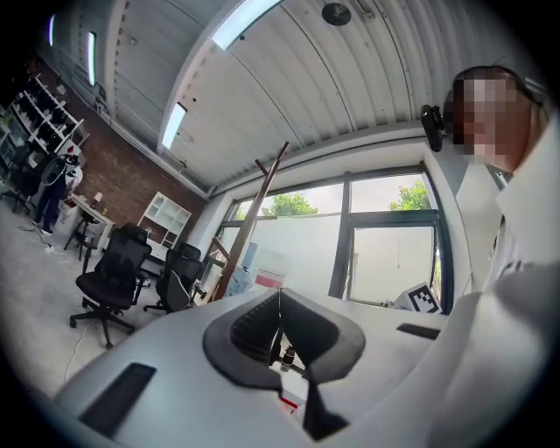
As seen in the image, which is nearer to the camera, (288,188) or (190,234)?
(288,188)

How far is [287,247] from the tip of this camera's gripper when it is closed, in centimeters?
161.0

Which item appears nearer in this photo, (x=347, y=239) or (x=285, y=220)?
(x=347, y=239)

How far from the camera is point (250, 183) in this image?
2483 mm

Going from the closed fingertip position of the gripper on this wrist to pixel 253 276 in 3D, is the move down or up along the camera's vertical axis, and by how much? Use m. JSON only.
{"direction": "down", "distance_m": 0.306}

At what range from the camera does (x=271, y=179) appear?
58.8cm

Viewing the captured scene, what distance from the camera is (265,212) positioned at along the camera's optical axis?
2351 millimetres

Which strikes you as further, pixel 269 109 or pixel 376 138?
pixel 269 109

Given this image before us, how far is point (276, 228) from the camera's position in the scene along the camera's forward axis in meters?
1.983

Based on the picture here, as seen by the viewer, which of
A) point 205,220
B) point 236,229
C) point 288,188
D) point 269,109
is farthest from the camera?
point 205,220

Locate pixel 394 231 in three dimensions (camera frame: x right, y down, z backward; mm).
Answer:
(1162, 71, -1095)

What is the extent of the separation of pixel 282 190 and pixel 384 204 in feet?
5.225

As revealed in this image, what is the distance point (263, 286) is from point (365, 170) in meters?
1.761

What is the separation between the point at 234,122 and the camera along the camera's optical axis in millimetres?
1646

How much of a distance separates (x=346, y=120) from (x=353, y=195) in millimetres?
936

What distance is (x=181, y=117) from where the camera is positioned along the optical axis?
1.307m

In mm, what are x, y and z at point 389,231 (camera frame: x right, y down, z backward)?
(1130, 71, -1125)

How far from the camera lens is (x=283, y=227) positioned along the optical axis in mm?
1912

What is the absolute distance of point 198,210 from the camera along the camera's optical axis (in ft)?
11.339

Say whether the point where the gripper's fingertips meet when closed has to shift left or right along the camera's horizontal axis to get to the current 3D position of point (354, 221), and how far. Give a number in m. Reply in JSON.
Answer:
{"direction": "right", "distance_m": 0.753}

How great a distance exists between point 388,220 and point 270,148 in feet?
6.287

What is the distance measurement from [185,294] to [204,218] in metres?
2.513

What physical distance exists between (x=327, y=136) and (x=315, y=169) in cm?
48.4

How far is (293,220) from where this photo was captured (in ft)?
6.101

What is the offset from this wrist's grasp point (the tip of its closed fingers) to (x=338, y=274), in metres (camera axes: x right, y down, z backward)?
(0.502, 0.382, -0.946)

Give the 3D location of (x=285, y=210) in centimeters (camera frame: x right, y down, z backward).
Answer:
(9.6, -22.2, -206.8)

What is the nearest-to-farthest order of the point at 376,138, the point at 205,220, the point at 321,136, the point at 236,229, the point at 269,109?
the point at 376,138 < the point at 269,109 < the point at 321,136 < the point at 236,229 < the point at 205,220
